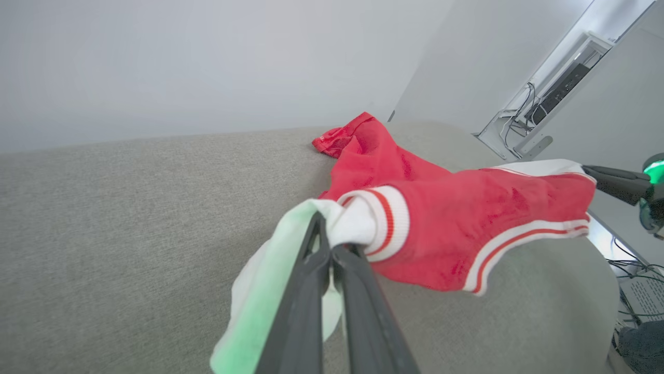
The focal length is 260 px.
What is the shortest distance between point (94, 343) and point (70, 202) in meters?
0.133

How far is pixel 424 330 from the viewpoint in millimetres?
231

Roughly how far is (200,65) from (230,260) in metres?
0.288

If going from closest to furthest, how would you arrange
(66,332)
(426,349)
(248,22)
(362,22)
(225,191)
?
1. (66,332)
2. (426,349)
3. (225,191)
4. (248,22)
5. (362,22)

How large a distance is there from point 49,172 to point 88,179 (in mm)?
38

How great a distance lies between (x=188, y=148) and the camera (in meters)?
0.306

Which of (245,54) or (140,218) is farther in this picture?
(245,54)

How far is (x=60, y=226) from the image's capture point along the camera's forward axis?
20.3 centimetres

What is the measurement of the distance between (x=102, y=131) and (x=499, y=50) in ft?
3.120

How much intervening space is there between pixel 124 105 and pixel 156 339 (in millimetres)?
324

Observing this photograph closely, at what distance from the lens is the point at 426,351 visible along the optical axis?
21.9 cm

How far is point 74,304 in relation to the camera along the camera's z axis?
0.170 metres

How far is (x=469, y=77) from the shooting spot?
2.444ft

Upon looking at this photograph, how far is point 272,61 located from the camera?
16.05 inches

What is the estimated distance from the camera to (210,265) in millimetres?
215

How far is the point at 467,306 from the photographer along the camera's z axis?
0.860 ft

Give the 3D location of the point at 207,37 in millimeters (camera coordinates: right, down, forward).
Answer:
(-166, -194, 340)

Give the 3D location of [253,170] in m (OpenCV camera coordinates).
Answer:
(-0.093, -0.012, 0.308)

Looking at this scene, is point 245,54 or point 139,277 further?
point 245,54

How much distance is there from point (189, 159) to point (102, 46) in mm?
174

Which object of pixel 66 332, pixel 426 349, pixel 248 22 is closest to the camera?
pixel 66 332

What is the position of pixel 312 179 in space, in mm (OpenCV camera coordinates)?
(-23, -1, 324)
